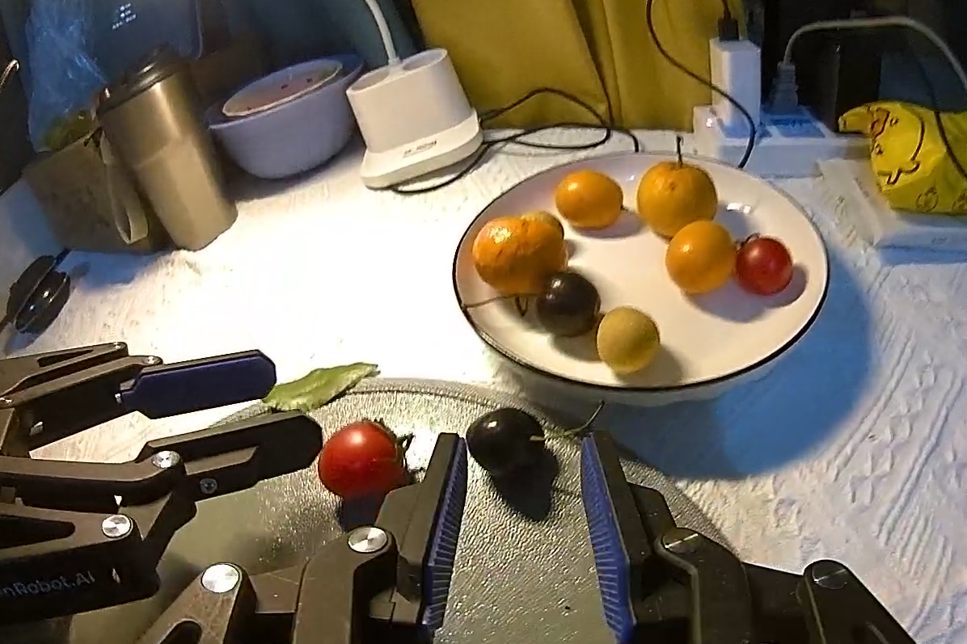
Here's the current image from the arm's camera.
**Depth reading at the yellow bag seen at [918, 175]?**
20.5 cm

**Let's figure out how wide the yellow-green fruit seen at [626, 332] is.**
2.6 cm

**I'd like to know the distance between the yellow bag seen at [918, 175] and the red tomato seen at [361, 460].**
30.8 cm

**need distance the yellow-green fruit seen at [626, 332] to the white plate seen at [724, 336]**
5.1 cm

